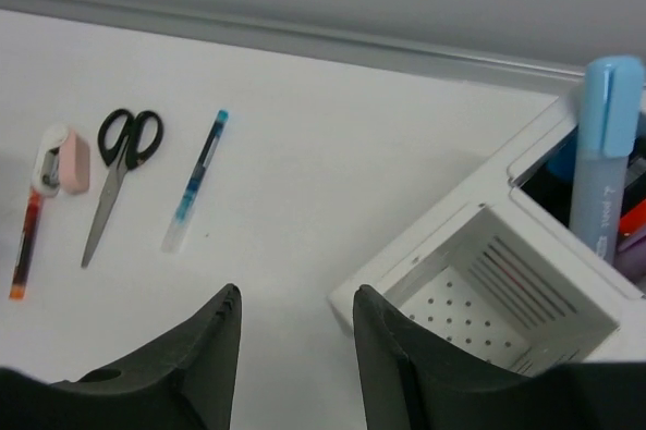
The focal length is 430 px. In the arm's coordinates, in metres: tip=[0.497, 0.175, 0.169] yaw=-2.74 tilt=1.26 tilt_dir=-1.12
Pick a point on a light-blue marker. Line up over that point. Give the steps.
Light-blue marker: at (613, 88)
Where the gripper would land: (337, 358)
Error right in the picture ≈ 0.139 m
Error up in the picture ≈ 0.092 m
Picture right, in the arm's axes = (cos(yaw), sin(yaw)) = (cos(-2.74), sin(-2.74)) = (-0.920, -0.391)
Picture up, in the arm's axes = (-sin(yaw), cos(yaw)) = (0.391, -0.920)
Move = error right × picture right + error up × picture up = 0.139 × (-0.920, -0.391) + 0.092 × (0.391, -0.920) = (-0.092, -0.139) m
Target = tip + move = (0.497, 0.175) + (-0.092, -0.139) = (0.405, 0.036) m
Distance to move = √((-0.092)² + (-0.139)²) = 0.167 m
Lined up before moving (within 0.02 m)? 0.167 ≥ 0.02, so no
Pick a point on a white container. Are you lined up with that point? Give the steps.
White container: at (487, 271)
Where the gripper would land: (337, 358)
Error right in the picture ≈ 0.095 m
Error up in the picture ≈ 0.037 m
Picture right, in the arm's axes = (cos(yaw), sin(yaw)) = (cos(-2.74), sin(-2.74)) = (-0.920, -0.391)
Picture up, in the arm's axes = (-sin(yaw), cos(yaw)) = (0.391, -0.920)
Move = error right × picture right + error up × picture up = 0.095 × (-0.920, -0.391) + 0.037 × (0.391, -0.920) = (-0.073, -0.071) m
Target = tip + move = (0.497, 0.175) + (-0.073, -0.071) = (0.424, 0.104) m
Distance to move = √((-0.073)² + (-0.071)²) = 0.102 m
Lined up (within 0.02 m)? 0.102 ≥ 0.02, so no
